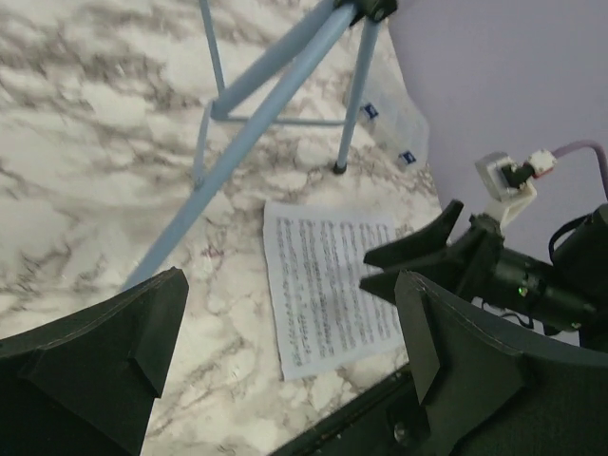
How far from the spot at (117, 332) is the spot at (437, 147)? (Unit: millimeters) About 850 mm
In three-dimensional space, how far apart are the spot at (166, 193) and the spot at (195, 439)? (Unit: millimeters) About 226 mm
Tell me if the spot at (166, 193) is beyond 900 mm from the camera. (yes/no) No
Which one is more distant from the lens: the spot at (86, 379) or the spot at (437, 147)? The spot at (437, 147)
